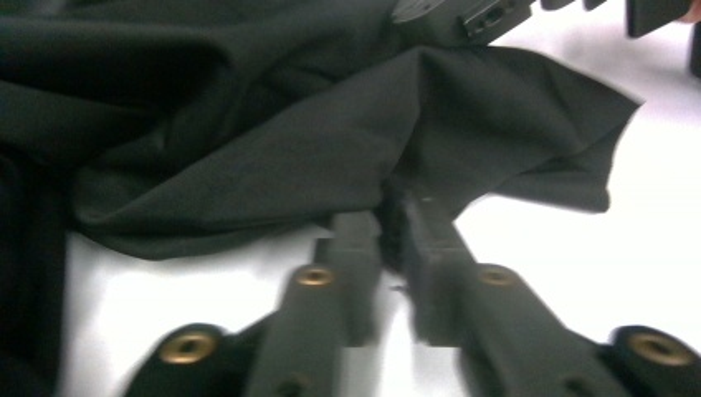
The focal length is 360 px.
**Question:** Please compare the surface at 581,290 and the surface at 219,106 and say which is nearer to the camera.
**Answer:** the surface at 219,106

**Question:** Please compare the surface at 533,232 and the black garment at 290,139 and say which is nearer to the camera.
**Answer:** the black garment at 290,139

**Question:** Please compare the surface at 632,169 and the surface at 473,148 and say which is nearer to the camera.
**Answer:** the surface at 473,148

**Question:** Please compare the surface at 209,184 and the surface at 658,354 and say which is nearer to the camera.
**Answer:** the surface at 658,354

